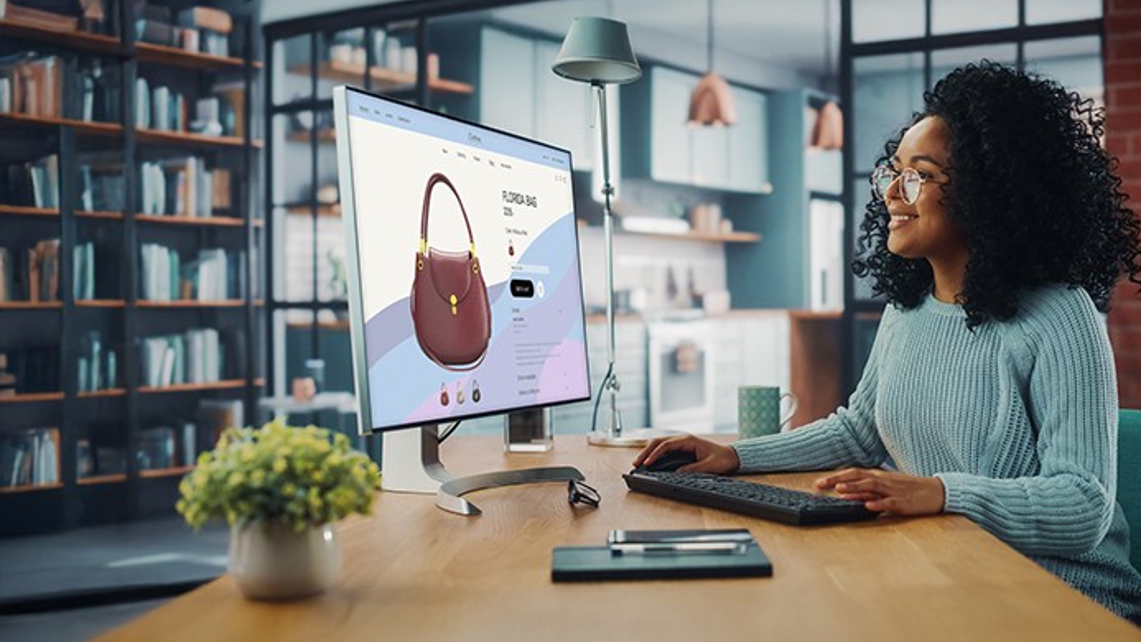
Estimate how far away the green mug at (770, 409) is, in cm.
203.3
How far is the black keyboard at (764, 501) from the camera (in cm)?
133.1
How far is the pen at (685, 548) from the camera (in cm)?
107.0
